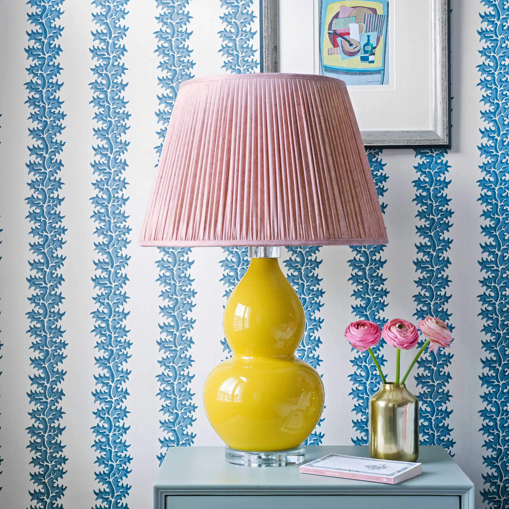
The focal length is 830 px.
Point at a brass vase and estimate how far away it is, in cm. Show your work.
Pixel: (393, 423)
Edge pixels: (391, 383), (395, 460)
Span in the image = √((395 − 391)² + (460 − 383)²) = 77 px
Actual span ≈ 14.4 cm
Distance = focal length × actual span ÷ span in the image = 830 × 14.4 ÷ 77 = 155.2 cm
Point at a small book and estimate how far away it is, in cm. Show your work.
Pixel: (362, 468)
Edge pixels: (298, 467), (421, 471)
Span in the image = √((421 − 298)² + (471 − 467)²) = 123 px
Actual span ≈ 22.0 cm
Distance = focal length × actual span ÷ span in the image = 830 × 22.0 ÷ 123 = 148.5 cm
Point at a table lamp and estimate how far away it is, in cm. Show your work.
Pixel: (262, 207)
Edge pixels: (262, 464), (265, 73)
Span in the image = √((265 − 262)² + (464 − 73)²) = 391 px
Actual span ≈ 65.6 cm
Distance = focal length × actual span ÷ span in the image = 830 × 65.6 ÷ 391 = 139.3 cm
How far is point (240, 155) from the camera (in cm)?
135.9
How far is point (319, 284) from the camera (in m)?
1.791
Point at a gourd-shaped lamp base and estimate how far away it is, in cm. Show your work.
Pixel: (263, 368)
Edge pixels: (263, 450), (264, 258)
Span in the image = √((264 − 263)² + (450 − 258)²) = 192 px
Actual span ≈ 35.2 cm
Distance = focal length × actual span ÷ span in the image = 830 × 35.2 ÷ 192 = 152.2 cm
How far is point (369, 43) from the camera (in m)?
1.765
